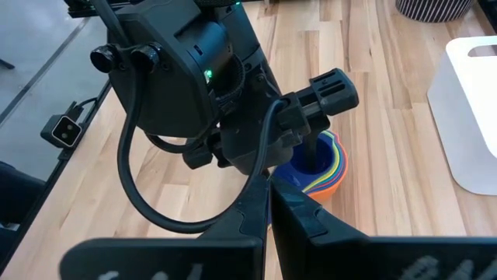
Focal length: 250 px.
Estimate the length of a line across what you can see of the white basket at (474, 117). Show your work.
Actual size ≈ 19.7 cm
Edge pixels: (462, 37), (462, 187)
Size in the image = 187 - 37 = 150 px
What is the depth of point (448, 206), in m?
0.30
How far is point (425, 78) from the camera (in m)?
0.41
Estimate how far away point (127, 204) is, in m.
0.38
